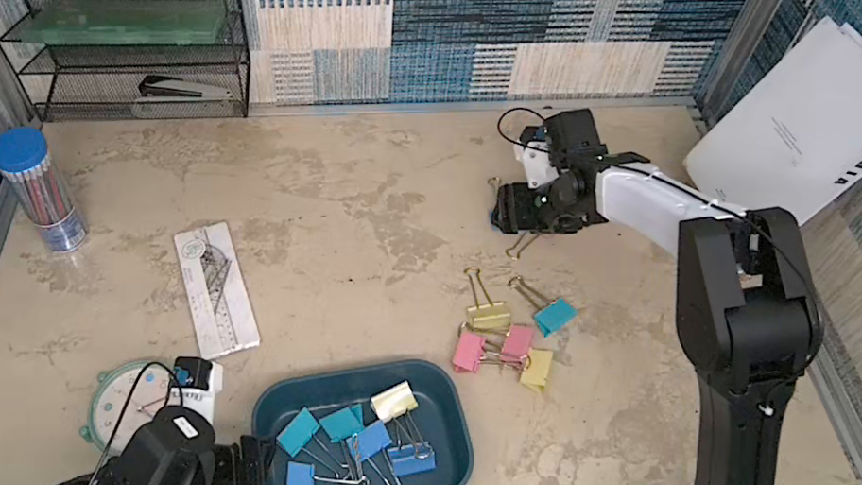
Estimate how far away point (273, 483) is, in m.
0.838
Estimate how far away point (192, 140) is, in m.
1.198
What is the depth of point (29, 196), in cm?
94.8
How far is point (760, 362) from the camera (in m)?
0.581
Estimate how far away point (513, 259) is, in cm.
104.6
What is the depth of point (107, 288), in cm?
101.9
